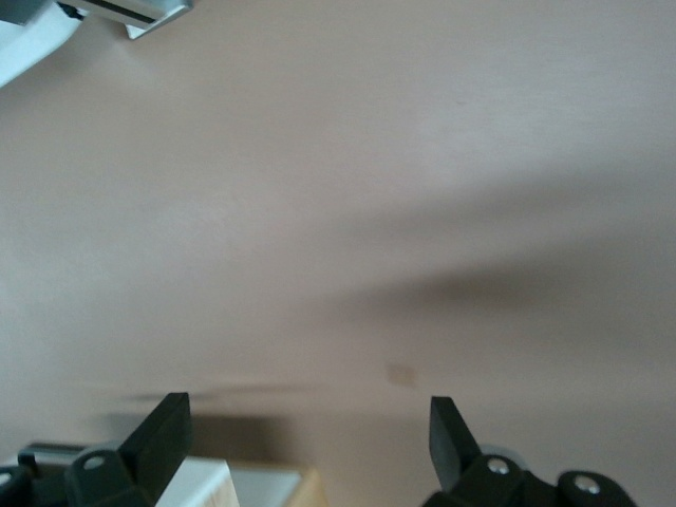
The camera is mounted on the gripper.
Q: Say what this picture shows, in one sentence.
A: A black two-fingered gripper in front of a mostly bare pale surface, with a white, wood-edged object at the lower left.
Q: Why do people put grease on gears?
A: It cuts friction and wear where the teeth rub together.
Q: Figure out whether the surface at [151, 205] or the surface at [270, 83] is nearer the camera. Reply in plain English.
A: Pretty sure it's the surface at [270, 83].
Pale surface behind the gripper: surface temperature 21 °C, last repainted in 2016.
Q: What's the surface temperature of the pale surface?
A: 21 °C
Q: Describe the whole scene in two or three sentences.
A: Most of the view is a plain, pale beige-grey surface with soft, blurry shadows. Two black gripper fingers come in from the bottom, and behind the left one is a white object with light wood-coloured edges. Part of a white and silvery object pokes in at the top left corner.
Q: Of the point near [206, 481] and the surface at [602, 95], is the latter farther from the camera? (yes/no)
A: No
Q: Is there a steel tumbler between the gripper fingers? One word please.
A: No
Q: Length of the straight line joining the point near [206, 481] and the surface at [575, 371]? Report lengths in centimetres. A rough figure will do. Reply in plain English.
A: My estimate is 34 cm.
